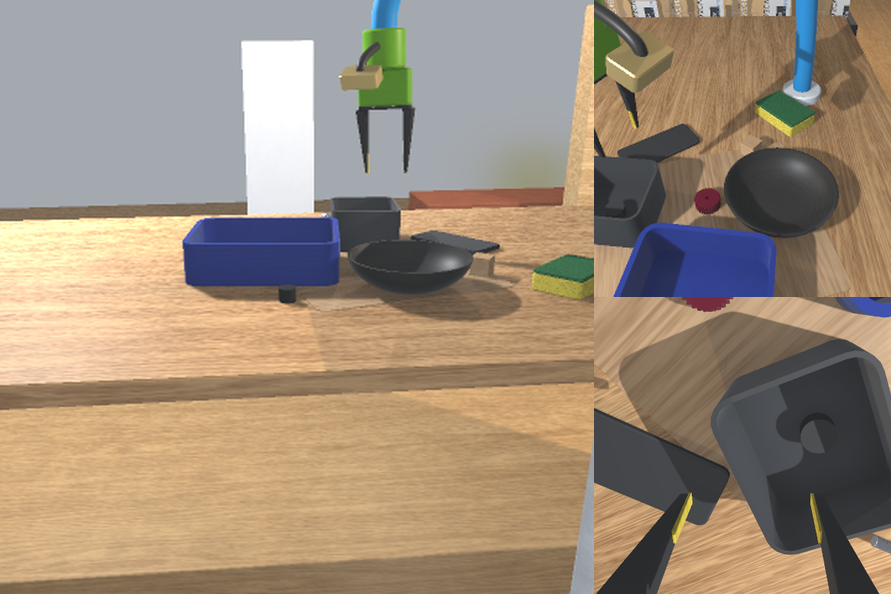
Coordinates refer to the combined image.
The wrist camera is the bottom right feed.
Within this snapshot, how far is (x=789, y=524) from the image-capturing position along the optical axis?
29.3 centimetres

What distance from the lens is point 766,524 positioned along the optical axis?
0.26m

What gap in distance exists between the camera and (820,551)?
350mm

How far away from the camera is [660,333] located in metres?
0.28

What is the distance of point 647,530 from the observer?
0.36 m

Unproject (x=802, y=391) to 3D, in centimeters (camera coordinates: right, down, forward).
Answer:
(5.2, -4.6, 27.7)

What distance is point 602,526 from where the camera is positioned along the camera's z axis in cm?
36.9

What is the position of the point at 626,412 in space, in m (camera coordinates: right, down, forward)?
(-0.105, -0.030, 0.311)

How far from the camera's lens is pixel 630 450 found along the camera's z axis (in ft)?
1.04

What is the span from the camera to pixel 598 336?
285 mm

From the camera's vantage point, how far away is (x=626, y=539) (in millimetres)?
373
